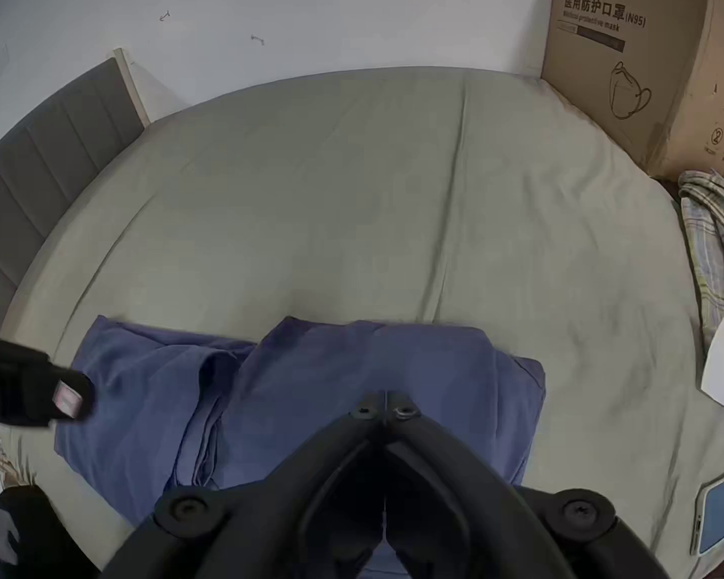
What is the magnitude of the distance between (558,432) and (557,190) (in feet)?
0.954

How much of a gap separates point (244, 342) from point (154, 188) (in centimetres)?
42.6

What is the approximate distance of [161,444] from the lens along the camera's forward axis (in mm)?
172

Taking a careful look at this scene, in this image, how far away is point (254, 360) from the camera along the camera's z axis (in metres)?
0.200

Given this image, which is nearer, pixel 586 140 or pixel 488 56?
pixel 586 140

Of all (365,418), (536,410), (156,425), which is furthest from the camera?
(156,425)

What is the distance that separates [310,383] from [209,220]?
10.55 inches

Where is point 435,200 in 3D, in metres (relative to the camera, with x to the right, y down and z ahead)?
(0.082, -0.100, 0.301)

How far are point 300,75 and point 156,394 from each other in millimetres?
960

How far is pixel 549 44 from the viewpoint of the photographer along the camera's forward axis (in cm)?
52.2

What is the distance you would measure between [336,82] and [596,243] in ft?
2.360

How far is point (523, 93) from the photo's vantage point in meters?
0.513

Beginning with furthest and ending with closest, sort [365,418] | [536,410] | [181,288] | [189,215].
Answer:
[189,215] → [181,288] → [536,410] → [365,418]

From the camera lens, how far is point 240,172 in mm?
393

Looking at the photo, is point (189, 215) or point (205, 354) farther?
point (189, 215)

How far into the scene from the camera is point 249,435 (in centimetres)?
17.1

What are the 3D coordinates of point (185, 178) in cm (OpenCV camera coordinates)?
(-31.8, -18.9, 42.2)

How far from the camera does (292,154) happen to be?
0.403 metres

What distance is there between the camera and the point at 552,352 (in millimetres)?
190

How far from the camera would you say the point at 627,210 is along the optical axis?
0.262m

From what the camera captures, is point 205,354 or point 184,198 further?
point 184,198

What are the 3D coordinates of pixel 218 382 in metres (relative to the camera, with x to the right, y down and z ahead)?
(-0.112, 0.073, 0.199)

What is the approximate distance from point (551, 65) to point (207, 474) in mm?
1133
